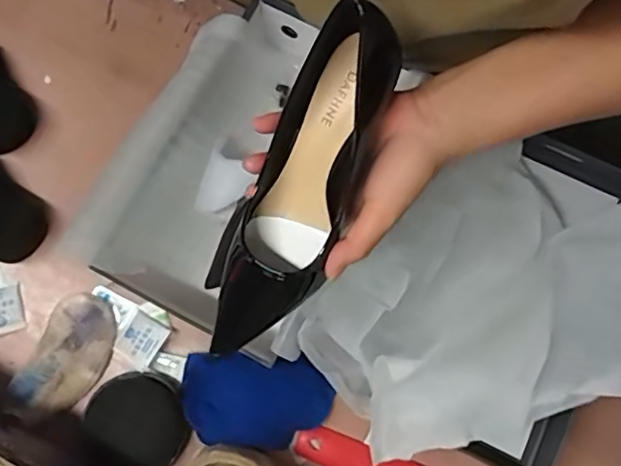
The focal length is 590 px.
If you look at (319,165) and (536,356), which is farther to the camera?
(536,356)

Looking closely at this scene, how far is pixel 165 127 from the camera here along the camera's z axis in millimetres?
514

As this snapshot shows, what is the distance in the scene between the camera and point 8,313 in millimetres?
582

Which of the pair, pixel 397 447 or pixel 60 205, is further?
pixel 60 205

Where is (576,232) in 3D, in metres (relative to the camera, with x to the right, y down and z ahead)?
(0.252, -0.002, 0.571)

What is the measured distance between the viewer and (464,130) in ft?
1.22

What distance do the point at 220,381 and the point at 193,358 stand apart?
1.43 inches

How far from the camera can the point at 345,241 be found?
390 mm

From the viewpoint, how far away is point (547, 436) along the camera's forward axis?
1.854ft

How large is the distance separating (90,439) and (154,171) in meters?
0.29

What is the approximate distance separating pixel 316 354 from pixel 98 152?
312 millimetres

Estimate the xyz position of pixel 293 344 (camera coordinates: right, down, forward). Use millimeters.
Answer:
(-14, 90, 496)

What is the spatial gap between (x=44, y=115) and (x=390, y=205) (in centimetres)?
42.1

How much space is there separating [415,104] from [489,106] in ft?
0.15

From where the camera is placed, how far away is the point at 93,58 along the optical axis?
0.62 metres

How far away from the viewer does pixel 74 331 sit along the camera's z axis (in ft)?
1.87

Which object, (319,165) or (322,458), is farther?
(322,458)

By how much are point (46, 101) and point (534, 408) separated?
1.838 feet

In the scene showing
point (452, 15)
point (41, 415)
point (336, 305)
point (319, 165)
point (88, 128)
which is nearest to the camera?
point (452, 15)

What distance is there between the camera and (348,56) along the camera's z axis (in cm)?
37.4

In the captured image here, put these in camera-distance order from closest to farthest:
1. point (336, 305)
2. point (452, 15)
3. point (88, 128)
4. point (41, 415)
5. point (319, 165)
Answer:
point (452, 15) < point (319, 165) < point (336, 305) < point (41, 415) < point (88, 128)

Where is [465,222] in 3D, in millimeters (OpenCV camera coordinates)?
(144, -11, 556)

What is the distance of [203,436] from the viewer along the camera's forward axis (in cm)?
54.6
